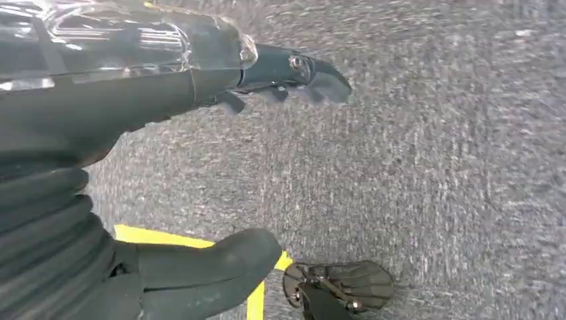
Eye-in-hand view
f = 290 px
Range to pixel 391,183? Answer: Along the camera's viewing axis, pixel 391,183 is 22.3 inches out.
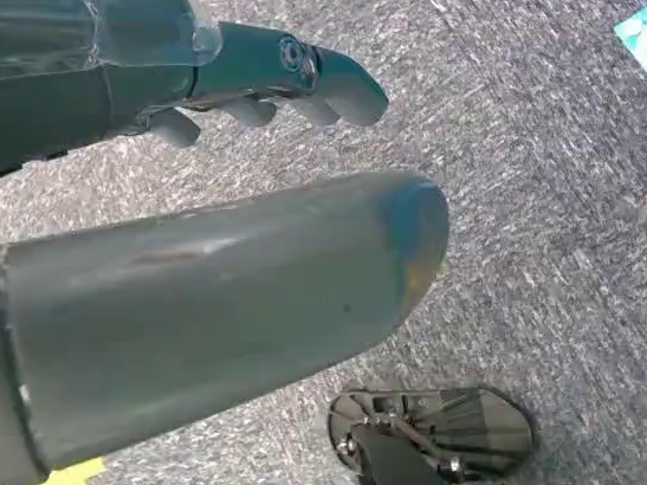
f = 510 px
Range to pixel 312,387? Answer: Along the camera's viewing axis, pixel 312,387 is 25.4 inches out.
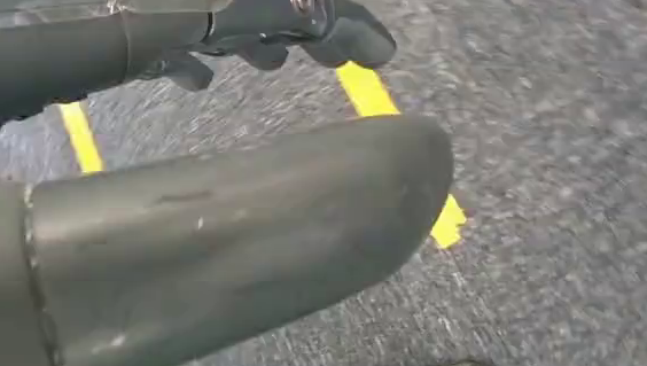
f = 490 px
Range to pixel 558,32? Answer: Along the camera's viewing axis, pixel 558,32 is 21.8 inches out.
